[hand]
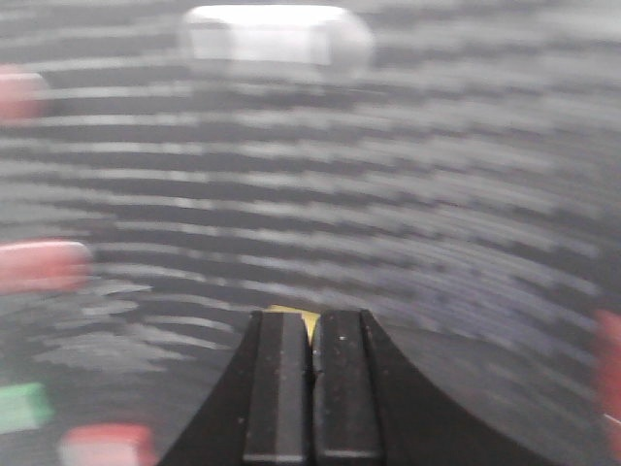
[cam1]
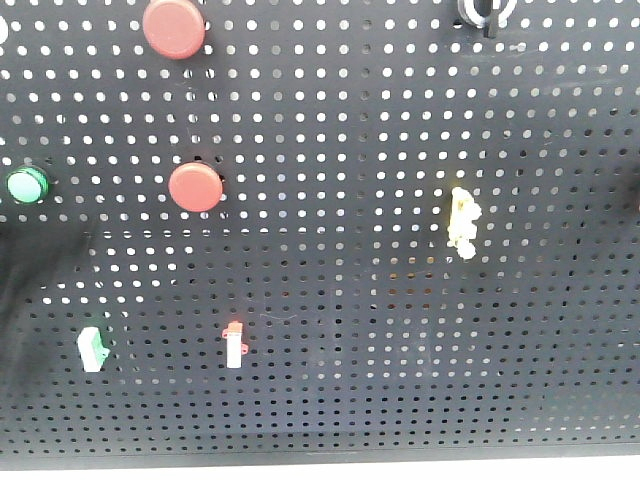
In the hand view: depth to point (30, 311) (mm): 292
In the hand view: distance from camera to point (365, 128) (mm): 233
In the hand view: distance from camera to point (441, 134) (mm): 220
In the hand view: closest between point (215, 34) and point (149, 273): point (215, 34)
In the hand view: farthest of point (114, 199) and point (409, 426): point (114, 199)
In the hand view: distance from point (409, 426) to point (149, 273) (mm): 275
